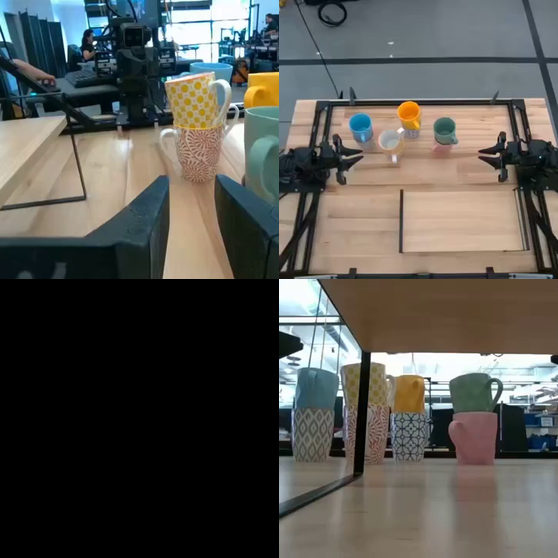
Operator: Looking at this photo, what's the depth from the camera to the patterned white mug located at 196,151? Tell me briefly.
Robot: Roughly 42.8 cm.
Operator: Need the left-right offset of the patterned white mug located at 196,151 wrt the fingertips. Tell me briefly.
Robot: About 3.1 cm to the right, I think.
